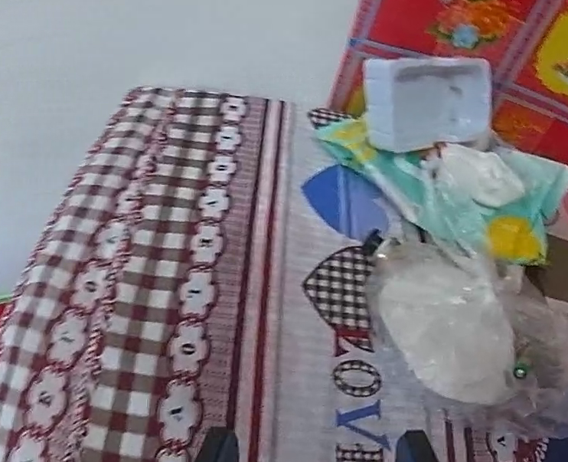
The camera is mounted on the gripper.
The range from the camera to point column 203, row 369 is 25.1 centimetres.
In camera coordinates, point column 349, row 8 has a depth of 36.8 centimetres.
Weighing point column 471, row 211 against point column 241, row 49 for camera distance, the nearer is point column 471, row 211.
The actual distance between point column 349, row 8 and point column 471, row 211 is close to 19.9 centimetres.
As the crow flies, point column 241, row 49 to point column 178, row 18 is 6.4 centimetres.
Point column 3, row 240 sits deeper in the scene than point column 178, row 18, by 23.2 centimetres.
